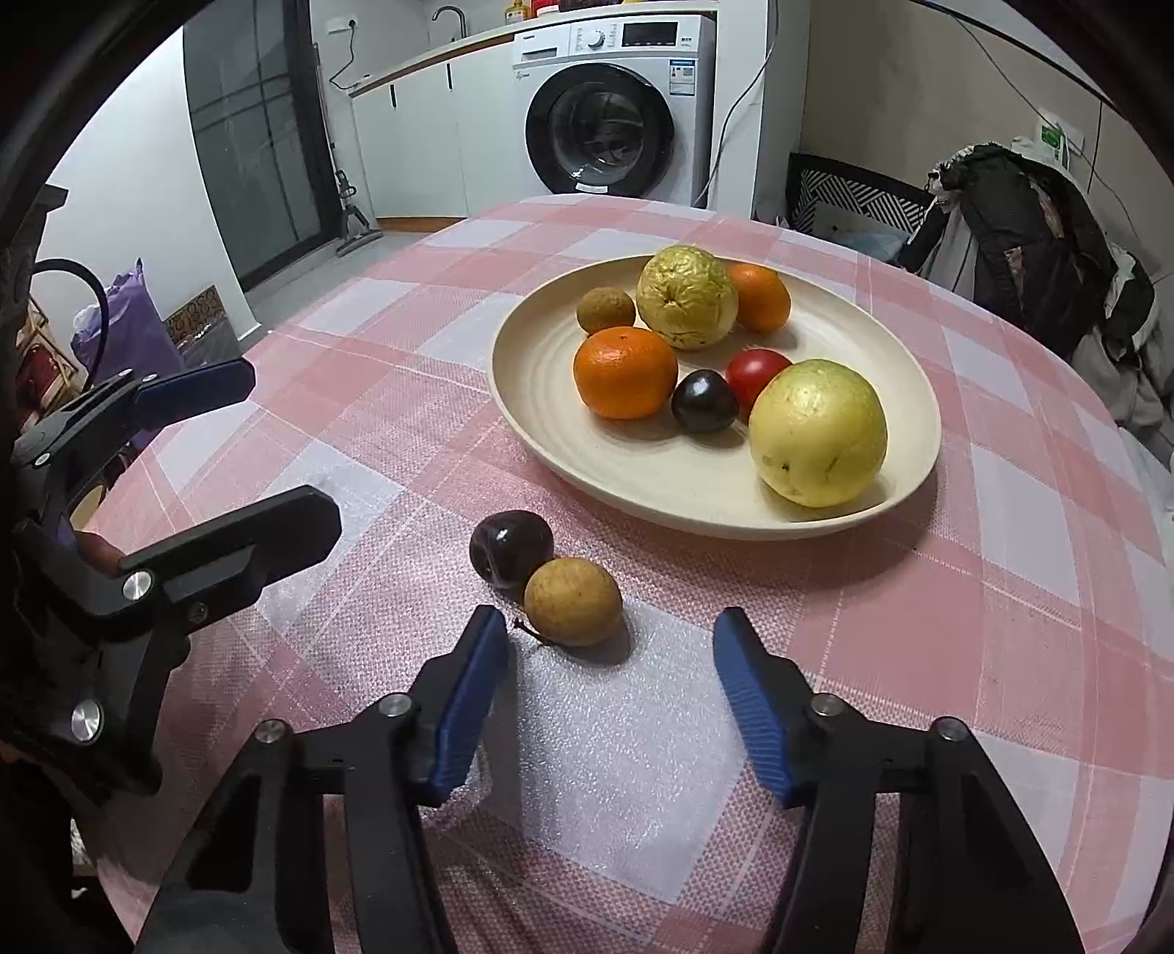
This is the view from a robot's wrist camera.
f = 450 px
**Question:** Hey, quick question: would the small brown fruit near column 572, row 601 be narrow enough for the gripper if the fingers open to 5 centimeters?
A. Yes
B. No
**Answer:** A

**Question:** Hey, how would you shift the small brown fruit near column 572, row 601 so it ends up where the plate near column 662, row 475 is? Use the camera's left/right, up/down and forward/back.
A. right by 2.8 centimeters, down by 3.5 centimeters, forward by 4.8 centimeters
B. left by 2.8 centimeters, up by 3.5 centimeters, forward by 4.8 centimeters
C. left by 2.8 centimeters, down by 3.5 centimeters, forward by 4.8 centimeters
D. right by 2.8 centimeters, up by 3.5 centimeters, forward by 4.8 centimeters
**Answer:** D

**Question:** Express, in the camera's frame, the shift needed to bring the dark plum near column 511, row 544 to the location of the plate near column 662, row 475: left/right, up/down, forward/back.
A. left by 4.6 centimeters, up by 2.2 centimeters, forward by 3.7 centimeters
B. right by 4.6 centimeters, down by 2.2 centimeters, forward by 3.7 centimeters
C. left by 4.6 centimeters, down by 2.2 centimeters, forward by 3.7 centimeters
D. right by 4.6 centimeters, up by 2.2 centimeters, forward by 3.7 centimeters
**Answer:** D

